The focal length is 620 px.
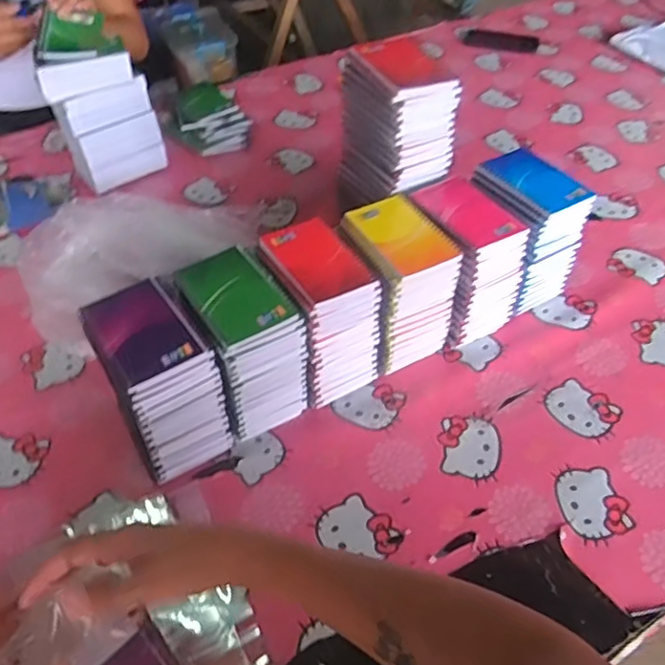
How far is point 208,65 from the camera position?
244.5 cm

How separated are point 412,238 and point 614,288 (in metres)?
0.356

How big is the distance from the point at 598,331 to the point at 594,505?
27.2 cm

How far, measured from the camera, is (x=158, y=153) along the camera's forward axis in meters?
1.078

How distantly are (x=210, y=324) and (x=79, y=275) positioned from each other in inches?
11.57

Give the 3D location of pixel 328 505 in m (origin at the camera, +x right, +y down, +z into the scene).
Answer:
(-0.005, 0.189, 0.679)

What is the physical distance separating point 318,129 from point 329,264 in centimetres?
58.1

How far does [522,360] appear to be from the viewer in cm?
81.9

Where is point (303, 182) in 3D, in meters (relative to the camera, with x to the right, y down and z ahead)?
(-0.051, -0.264, 1.102)

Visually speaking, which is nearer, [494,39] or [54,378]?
[54,378]

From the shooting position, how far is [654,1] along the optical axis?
5.198 ft

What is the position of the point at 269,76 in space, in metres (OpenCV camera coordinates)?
(-0.139, -0.567, 1.384)

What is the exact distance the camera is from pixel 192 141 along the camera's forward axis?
114.0cm

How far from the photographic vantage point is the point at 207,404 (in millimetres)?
660

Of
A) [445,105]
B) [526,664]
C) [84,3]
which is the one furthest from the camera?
[84,3]

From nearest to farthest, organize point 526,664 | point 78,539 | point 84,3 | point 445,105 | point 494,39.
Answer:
1. point 526,664
2. point 78,539
3. point 445,105
4. point 84,3
5. point 494,39

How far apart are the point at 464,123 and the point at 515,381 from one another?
73.4 centimetres

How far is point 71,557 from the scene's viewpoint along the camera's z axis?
439 mm

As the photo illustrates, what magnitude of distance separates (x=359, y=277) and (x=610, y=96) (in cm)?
94.5

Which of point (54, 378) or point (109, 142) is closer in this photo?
point (54, 378)

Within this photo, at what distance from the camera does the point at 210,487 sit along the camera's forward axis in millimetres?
684

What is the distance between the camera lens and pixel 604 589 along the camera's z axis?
0.620 metres

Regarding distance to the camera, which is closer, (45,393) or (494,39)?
(45,393)
